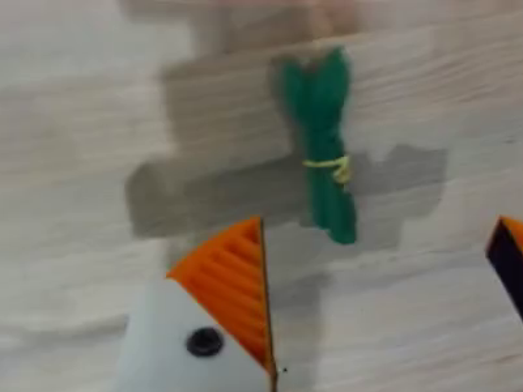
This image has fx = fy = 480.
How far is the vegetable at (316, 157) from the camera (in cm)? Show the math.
True size ~ 9.4 cm
Edge pixels: (312, 57), (320, 227)
Apparent size = sqrt((320 - 312)**2 + (227 - 57)**2) = 170 px
Depth = focal length * true size / apparent size = 480 * 9.4 / 170 = 26.5 cm
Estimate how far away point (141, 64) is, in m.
0.24
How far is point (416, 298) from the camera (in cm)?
31.9
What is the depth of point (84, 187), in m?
0.25
